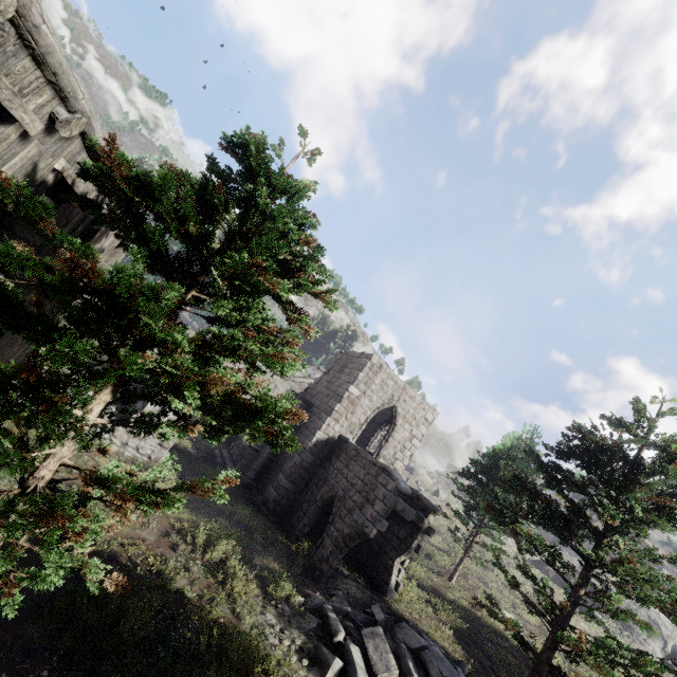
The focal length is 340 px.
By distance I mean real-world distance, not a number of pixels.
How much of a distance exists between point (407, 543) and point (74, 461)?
13519 mm

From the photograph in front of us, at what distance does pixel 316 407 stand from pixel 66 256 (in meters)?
16.7

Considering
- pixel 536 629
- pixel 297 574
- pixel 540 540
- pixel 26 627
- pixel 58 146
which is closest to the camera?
pixel 58 146

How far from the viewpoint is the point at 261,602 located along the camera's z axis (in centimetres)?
1030

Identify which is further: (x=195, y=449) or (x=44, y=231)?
(x=195, y=449)

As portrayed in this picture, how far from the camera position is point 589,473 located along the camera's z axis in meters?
11.1

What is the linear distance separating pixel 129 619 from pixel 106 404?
4.60m

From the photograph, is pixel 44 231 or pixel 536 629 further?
pixel 536 629

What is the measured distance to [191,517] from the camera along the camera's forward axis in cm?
1268

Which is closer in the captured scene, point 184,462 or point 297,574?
point 297,574

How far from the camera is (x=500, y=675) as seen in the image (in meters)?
12.8

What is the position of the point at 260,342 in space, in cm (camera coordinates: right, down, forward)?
(-148, 7, 642)

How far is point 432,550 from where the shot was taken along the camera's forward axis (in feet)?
75.2

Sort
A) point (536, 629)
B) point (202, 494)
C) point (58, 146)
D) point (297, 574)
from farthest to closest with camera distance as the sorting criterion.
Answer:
1. point (536, 629)
2. point (297, 574)
3. point (58, 146)
4. point (202, 494)

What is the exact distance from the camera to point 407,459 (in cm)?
1989

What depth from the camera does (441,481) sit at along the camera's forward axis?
71625mm

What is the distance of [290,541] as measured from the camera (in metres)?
15.2

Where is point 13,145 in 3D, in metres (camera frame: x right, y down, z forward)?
(-4.46, -2.65, 4.64)

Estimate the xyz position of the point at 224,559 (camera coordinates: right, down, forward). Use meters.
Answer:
(-3.87, 7.50, 11.52)

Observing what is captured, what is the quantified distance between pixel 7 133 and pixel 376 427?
22.5 m

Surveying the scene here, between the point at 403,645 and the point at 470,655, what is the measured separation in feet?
20.1

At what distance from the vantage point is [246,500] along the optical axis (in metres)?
17.1

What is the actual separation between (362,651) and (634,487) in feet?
28.6
